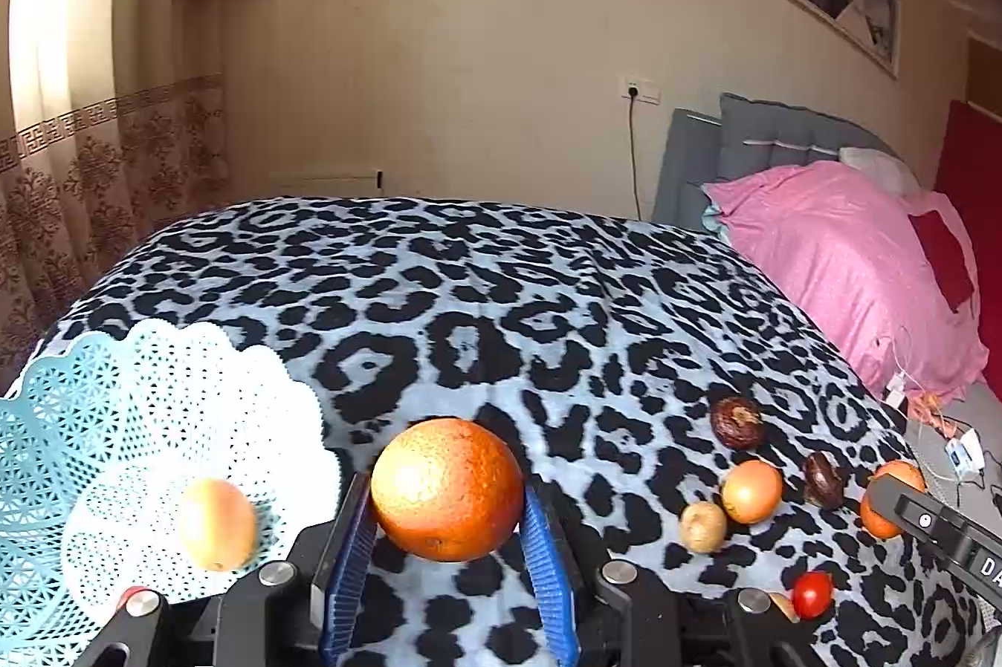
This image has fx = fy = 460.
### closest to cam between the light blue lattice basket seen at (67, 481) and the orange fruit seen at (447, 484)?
The orange fruit.

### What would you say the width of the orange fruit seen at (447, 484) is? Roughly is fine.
Around 4 centimeters.

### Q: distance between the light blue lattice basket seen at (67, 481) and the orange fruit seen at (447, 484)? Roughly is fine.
Around 24 centimeters.

